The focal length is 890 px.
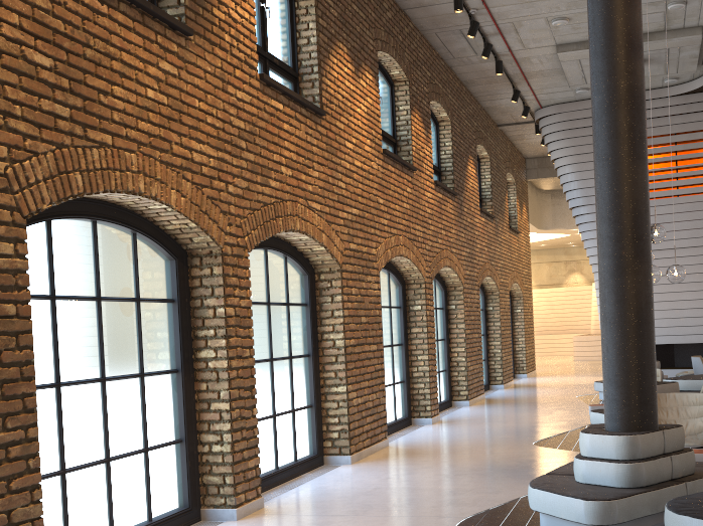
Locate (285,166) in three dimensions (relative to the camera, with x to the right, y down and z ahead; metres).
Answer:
(-0.63, -0.92, 8.78)

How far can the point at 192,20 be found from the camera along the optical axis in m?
7.22

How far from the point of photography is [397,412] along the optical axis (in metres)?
13.0

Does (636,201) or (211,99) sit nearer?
(636,201)

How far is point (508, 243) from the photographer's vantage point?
70.8ft

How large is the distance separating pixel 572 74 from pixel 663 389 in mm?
8088

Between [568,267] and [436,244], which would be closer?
[436,244]

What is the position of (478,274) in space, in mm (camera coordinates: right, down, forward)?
(2559, 224, 17768)

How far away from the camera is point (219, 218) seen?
735 cm

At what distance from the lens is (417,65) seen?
14.0 m

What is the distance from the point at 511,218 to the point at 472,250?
253 inches

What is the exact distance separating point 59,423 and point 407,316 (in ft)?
27.4

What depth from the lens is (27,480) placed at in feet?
16.1

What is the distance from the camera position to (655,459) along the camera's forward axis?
5931mm

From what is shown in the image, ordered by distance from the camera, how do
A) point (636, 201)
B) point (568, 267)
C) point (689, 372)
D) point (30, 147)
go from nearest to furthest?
point (30, 147)
point (636, 201)
point (689, 372)
point (568, 267)

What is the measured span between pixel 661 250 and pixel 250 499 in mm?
13262

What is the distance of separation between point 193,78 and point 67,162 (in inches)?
73.1

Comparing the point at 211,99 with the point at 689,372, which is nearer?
the point at 211,99

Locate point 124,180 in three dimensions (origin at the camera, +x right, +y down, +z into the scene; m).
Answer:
(-1.51, -0.54, 6.09)

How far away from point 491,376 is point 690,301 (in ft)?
15.2

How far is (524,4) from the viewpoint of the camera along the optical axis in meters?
13.3

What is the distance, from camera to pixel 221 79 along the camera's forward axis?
7612mm

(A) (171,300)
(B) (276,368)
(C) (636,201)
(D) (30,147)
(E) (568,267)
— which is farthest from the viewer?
(E) (568,267)
